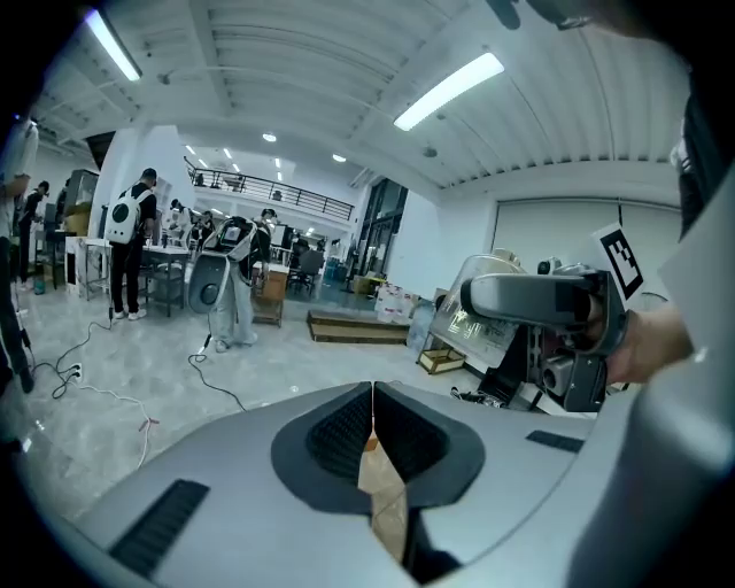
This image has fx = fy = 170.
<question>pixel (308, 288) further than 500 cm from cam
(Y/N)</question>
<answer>N</answer>
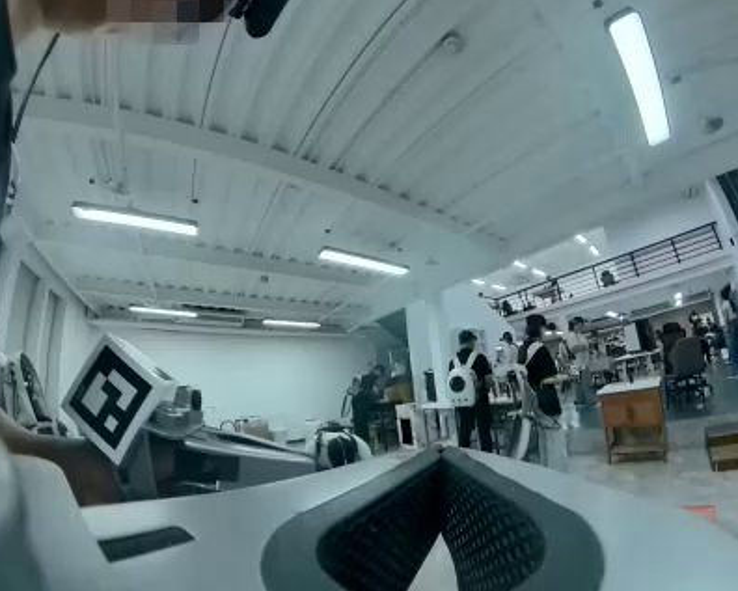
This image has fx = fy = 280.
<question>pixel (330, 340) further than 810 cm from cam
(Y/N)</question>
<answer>N</answer>
